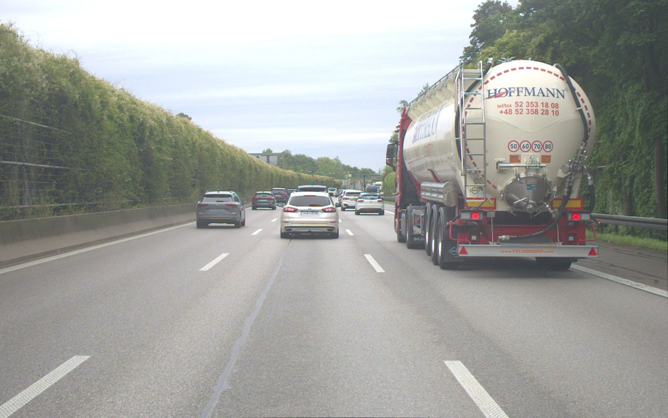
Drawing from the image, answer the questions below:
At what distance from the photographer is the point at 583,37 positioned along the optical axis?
42123 millimetres

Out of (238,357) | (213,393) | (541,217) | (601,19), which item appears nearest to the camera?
(213,393)

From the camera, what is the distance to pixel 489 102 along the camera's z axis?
19.5 meters

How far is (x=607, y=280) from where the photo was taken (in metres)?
20.1

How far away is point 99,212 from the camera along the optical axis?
32.9 m

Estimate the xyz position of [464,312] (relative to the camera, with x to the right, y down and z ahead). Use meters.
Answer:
(1.66, 1.33, 14.90)

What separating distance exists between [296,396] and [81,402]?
155 centimetres

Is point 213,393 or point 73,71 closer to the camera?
point 213,393

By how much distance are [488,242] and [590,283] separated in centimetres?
179

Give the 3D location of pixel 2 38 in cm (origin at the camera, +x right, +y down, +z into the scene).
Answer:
(-712, -357, 2582)

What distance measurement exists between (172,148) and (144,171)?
6.34m

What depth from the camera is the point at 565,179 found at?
63.1ft

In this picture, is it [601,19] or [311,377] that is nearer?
[311,377]

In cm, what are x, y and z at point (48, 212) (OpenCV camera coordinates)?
(-661, 18, 2786)

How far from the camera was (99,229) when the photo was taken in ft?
106

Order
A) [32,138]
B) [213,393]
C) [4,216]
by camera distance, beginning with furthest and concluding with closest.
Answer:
[32,138]
[4,216]
[213,393]

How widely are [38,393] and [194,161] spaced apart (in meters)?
49.1

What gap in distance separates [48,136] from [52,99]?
1048mm

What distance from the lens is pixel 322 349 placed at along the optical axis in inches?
449

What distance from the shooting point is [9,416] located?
791 cm

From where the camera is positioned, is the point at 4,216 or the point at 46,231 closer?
the point at 4,216

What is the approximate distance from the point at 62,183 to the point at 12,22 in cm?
657

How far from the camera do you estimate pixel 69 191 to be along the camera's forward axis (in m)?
31.5
